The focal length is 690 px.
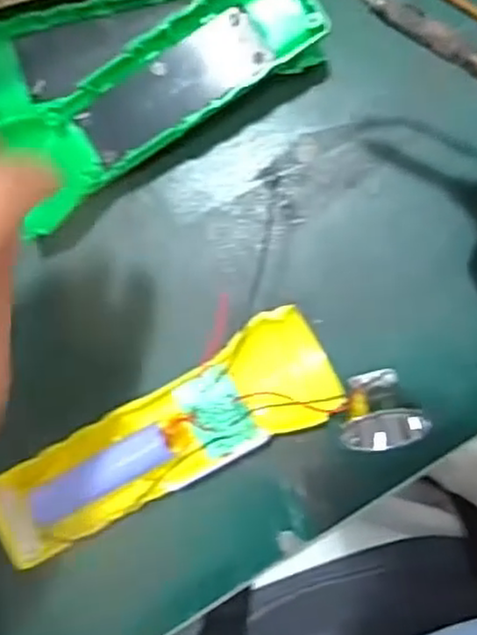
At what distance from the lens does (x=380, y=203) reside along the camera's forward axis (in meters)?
0.32

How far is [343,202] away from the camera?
325 mm

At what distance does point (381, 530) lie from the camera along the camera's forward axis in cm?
42.2

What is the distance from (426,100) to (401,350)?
12.0 cm

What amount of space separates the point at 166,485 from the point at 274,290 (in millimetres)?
103

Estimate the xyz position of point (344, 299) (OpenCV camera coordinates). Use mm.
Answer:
(51, -9, 331)

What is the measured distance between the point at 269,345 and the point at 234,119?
11.0 cm

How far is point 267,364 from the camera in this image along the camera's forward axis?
318 mm

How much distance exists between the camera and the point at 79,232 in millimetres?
334

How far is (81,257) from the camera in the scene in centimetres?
33.6

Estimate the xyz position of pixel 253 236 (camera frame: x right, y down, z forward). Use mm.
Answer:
(7, -39, 330)

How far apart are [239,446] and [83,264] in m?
0.12

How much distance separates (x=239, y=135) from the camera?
33.1cm

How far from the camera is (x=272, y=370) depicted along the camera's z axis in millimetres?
318

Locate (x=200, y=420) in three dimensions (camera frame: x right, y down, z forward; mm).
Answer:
(-16, 45, 304)

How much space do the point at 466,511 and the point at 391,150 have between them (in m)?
0.23

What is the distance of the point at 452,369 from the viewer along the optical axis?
0.32 meters
